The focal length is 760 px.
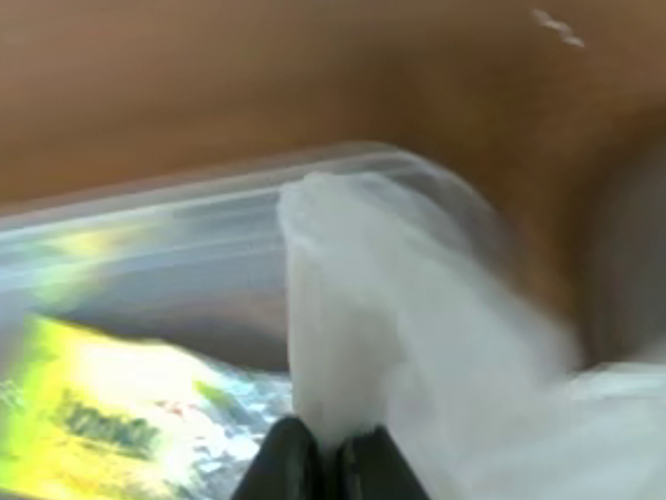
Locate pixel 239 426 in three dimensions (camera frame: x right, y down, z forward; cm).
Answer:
(-3.0, 5.5, 24.4)

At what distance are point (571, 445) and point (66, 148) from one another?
205 mm

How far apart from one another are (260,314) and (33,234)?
95mm

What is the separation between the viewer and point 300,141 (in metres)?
0.27

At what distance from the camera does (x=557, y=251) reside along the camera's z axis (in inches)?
9.48

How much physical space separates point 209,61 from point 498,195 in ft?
0.39

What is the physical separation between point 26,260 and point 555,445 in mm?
193

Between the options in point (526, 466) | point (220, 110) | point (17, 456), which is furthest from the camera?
point (220, 110)

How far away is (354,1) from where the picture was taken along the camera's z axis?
0.27 meters

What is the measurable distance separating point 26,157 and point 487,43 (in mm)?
179

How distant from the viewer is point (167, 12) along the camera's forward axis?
0.29m

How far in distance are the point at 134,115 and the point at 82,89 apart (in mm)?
26

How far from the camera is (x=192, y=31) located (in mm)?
284

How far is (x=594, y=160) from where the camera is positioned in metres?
0.24

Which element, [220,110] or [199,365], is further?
[220,110]

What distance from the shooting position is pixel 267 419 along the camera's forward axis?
0.793 feet

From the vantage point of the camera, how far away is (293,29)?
0.28 metres

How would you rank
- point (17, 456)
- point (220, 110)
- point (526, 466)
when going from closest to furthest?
1. point (526, 466)
2. point (17, 456)
3. point (220, 110)

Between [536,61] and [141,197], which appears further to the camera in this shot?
[141,197]

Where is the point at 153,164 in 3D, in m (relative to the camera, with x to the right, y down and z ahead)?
(-0.066, -0.032, 0.278)

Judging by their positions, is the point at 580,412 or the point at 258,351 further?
the point at 258,351

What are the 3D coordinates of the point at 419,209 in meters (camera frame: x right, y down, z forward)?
(0.028, -0.014, 0.251)

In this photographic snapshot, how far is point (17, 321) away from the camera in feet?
0.91
